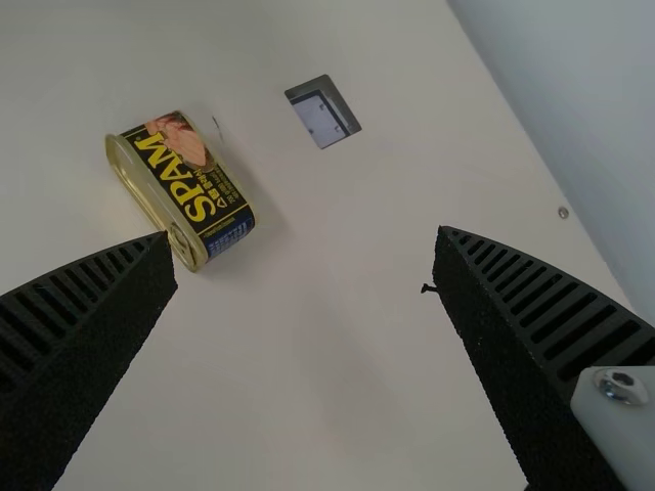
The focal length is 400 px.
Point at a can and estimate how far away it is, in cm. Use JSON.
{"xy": [185, 188], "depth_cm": 25.3}
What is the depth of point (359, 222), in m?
0.356
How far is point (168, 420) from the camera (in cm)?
26.9
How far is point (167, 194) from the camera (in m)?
0.247
